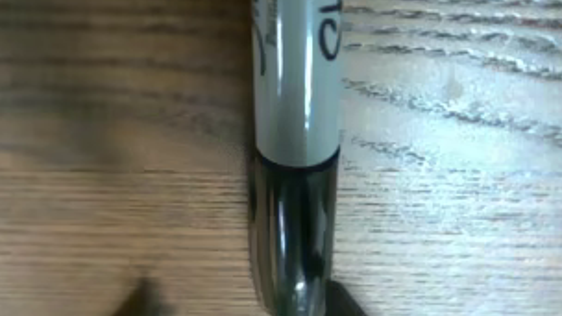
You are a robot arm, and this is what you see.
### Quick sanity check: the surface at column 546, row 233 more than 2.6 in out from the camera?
yes

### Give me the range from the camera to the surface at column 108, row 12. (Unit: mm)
84

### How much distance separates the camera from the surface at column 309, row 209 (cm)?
9.2

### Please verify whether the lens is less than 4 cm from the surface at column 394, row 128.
no

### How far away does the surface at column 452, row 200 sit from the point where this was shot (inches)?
4.4

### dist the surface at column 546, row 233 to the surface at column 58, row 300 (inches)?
3.9

